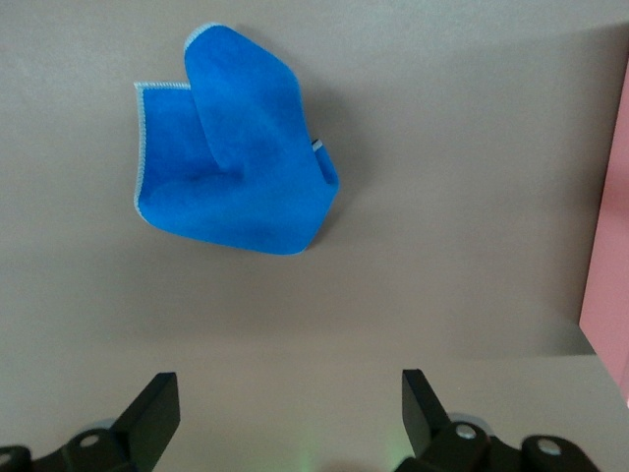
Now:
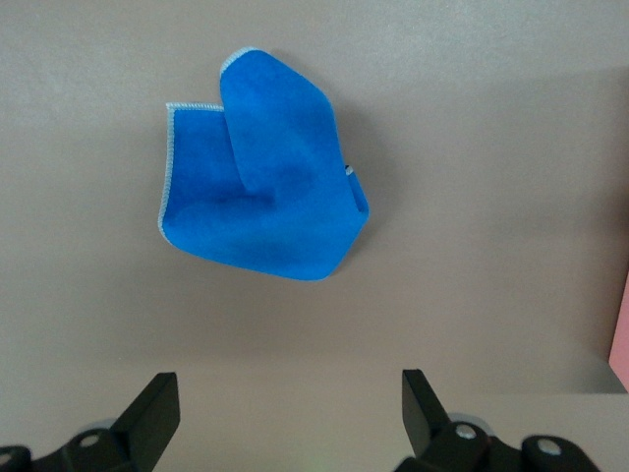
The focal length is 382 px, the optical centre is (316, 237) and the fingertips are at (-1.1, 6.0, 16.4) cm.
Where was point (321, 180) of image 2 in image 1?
[287, 153]
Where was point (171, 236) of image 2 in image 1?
[147, 215]
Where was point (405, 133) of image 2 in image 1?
[372, 105]
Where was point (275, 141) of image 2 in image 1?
[241, 116]
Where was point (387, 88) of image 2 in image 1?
[352, 61]
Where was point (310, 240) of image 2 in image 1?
[282, 214]
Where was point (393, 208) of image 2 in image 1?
[364, 181]
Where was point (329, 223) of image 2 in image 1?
[299, 196]
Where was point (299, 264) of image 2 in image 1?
[274, 238]
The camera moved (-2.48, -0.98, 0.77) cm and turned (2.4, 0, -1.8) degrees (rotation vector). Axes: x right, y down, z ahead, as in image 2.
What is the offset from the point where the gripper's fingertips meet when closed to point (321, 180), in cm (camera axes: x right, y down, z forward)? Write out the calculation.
In image 1: (287, 153)
Lens distortion: small
With the camera's turn undone = (287, 153) rotated by (-2.4, 0, 1.8) degrees = (290, 169)
Parallax in x = 290 - 321 = -31 px
Pixels from centre = 290 - 316 = -26 px
Depth = (focal length * move right - pixels from centre * move ahead) / parallax = (382 * (-2.48) - (-26) * 0.77) / (-31) = (-947.36 - (-20.02)) / (-31) = -927.34 / (-31) = 29.9 cm
Right of the camera = (x - centre x) * depth / focal length = (321 - 316) * 29.9 / 382 = 0.4 cm
Down from the camera = (y - centre y) * depth / focal length = (180 - 237) * 29.9 / 382 = -4.5 cm
From the fingertips = (right, down, depth) - fingertips = (0.4, -4.5, 29.9) - (-1.1, 6.0, 16.4) = (1.5, -10.5, 13.5) cm
Between the fingers? no
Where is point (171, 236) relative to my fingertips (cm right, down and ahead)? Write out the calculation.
In image 1: (147, 215)
Lens distortion: small
With the camera's turn undone = (147, 215) rotated by (-2.4, 0, 1.8) degrees = (148, 226)
Parallax in x = 148 - 171 = -23 px
Pixels from centre = 148 - 316 = -168 px
Depth = (focal length * move right - pixels from centre * move ahead) / parallax = (382 * (-2.48) - (-168) * 0.77) / (-23) = (-947.36 - (-129.36)) / (-23) = -818 / (-23) = 35.6 cm
Right of the camera = (x - centre x) * depth / focal length = (171 - 316) * 35.6 / 382 = -13.5 cm
Down from the camera = (y - centre y) * depth / focal length = (236 - 237) * 35.6 / 382 = -0.1 cm
From the fingertips = (right, down, depth) - fingertips = (-13.5, -0.1, 35.6) - (-1.1, 6.0, 16.4) = (-12.4, -6.1, 19.2) cm
Between the fingers? no
